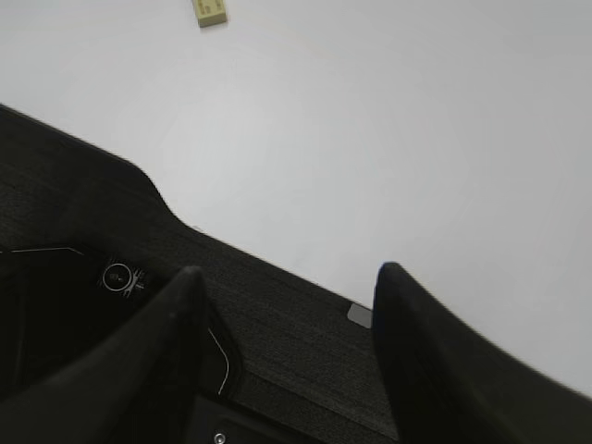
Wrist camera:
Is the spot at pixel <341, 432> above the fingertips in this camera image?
no
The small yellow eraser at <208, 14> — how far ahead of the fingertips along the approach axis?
25.7 cm
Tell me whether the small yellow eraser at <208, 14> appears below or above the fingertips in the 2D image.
above
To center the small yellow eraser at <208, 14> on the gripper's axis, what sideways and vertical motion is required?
5.6 cm left, then 6.2 cm up
